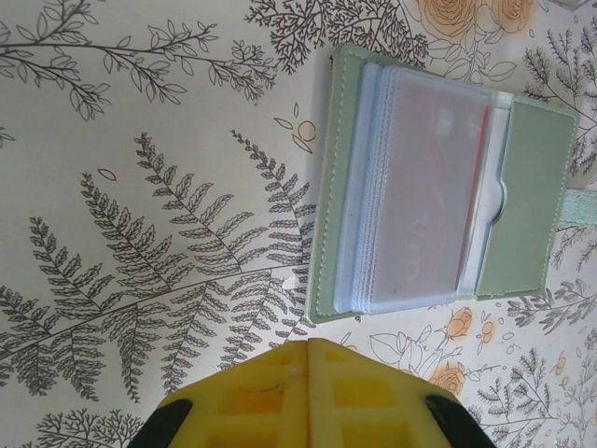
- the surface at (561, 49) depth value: 0.192 metres
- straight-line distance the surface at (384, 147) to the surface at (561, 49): 0.137 metres
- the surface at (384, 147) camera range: 0.136 metres
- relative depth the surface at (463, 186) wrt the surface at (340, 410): 0.098 metres
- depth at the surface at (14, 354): 0.105 metres
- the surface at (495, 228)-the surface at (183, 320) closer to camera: The surface at (183, 320)
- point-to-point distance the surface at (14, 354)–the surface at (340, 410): 0.101 metres
